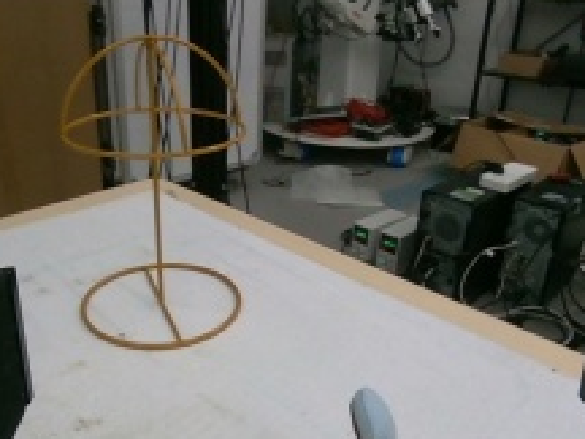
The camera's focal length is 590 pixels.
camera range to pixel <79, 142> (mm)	2180
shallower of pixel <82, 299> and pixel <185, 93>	pixel <82, 299>
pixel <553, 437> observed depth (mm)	439
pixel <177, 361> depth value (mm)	494
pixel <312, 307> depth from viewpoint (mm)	591
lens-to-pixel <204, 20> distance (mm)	1490
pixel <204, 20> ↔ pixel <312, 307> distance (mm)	1100
